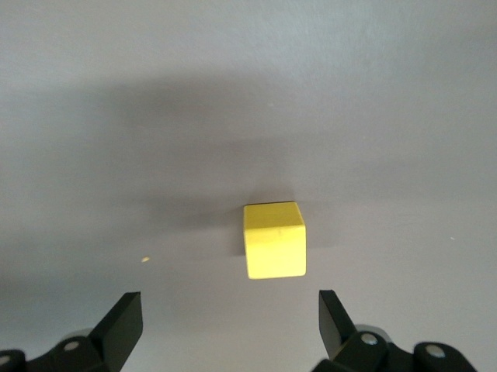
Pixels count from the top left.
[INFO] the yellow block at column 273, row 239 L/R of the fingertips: Right
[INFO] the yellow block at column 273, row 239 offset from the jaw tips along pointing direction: 3.4 in
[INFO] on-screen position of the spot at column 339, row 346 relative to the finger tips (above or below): Below
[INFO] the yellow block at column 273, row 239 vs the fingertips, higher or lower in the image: Higher
